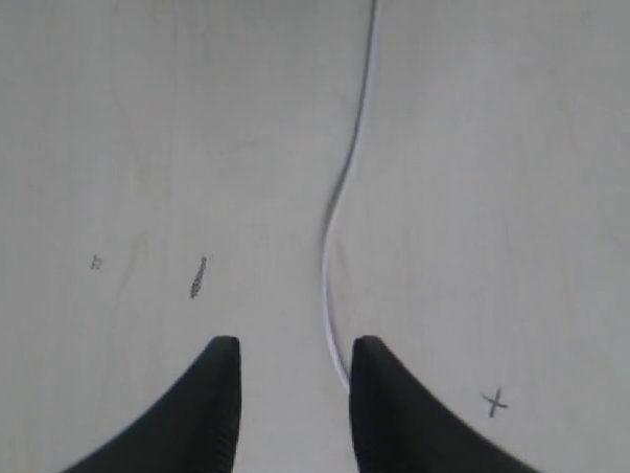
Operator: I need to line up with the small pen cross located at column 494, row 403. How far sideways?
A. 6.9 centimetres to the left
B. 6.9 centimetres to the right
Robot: B
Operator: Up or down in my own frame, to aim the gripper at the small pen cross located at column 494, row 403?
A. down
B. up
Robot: A
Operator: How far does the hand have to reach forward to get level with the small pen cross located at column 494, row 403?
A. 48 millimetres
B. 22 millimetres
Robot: A
